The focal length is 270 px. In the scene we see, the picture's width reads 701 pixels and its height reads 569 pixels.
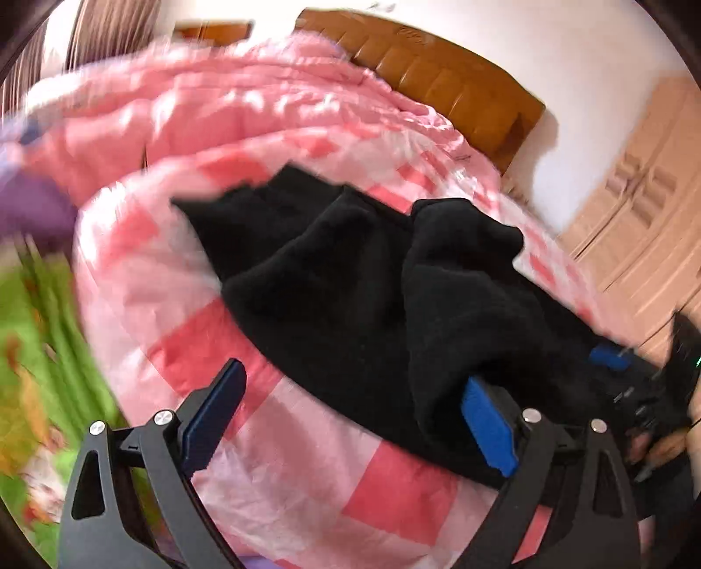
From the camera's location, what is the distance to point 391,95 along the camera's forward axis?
3.405 feet

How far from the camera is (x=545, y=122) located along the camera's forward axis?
43.16 inches

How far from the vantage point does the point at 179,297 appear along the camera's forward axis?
120mm

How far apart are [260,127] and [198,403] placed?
40.9 cm

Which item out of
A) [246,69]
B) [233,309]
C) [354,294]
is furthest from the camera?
[246,69]

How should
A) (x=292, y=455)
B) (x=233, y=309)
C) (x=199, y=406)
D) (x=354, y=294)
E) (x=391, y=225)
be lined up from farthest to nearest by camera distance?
(x=391, y=225)
(x=354, y=294)
(x=233, y=309)
(x=292, y=455)
(x=199, y=406)

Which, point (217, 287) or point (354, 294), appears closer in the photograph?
point (217, 287)

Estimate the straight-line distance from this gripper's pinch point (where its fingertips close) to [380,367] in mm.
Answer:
17

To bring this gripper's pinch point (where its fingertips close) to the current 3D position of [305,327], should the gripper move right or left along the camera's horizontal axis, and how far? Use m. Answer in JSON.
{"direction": "left", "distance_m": 0.022}

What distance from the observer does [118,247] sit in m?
0.115

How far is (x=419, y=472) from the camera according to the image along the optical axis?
0.106 metres

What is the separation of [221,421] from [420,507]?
0.097m

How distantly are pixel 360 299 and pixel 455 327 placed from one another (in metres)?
0.061

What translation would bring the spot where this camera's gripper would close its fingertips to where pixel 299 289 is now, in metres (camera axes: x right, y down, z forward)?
(-0.026, -0.035, 0.011)

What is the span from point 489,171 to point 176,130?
4.124 ft

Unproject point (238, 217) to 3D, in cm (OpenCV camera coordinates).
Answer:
(-6.7, -4.4, 15.2)

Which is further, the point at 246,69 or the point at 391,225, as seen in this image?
the point at 246,69

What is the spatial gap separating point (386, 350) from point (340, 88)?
1.034 m

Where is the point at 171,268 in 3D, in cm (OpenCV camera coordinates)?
(-9.9, -1.2, 12.7)

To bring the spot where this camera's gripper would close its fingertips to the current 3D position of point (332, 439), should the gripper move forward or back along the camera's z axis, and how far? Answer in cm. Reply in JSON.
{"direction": "back", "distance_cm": 2.5}

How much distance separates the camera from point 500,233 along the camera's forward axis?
167 mm

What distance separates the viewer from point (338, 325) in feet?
0.460

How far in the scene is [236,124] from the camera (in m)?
0.321

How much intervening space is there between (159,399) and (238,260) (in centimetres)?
8.5

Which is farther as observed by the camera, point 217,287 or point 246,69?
point 246,69

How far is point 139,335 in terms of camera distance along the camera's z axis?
0.323 ft

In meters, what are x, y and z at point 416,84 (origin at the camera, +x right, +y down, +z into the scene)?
(0.391, -1.205, 1.224)
